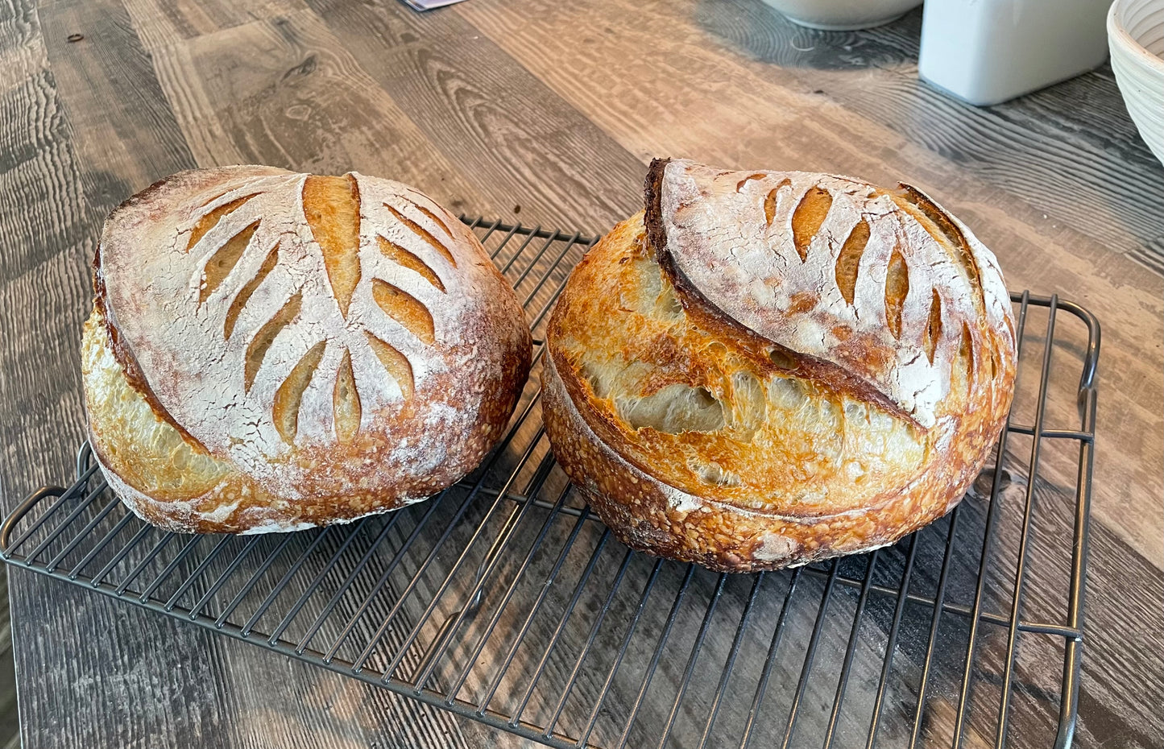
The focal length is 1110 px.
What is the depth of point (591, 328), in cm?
53.5
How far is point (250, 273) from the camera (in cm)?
53.2
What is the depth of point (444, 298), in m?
0.553
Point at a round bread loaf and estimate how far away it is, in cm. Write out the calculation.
Location: (776, 366)
Edge pixels: (546, 401), (1010, 332)
Apparent size = √((1010 − 546)² + (401 − 332)²) = 469 px
Actual size ≈ 21.0 cm
Distance from the camera = focal length × actual size ÷ apparent size = 1110 × 21.0 ÷ 469 = 49.7 cm
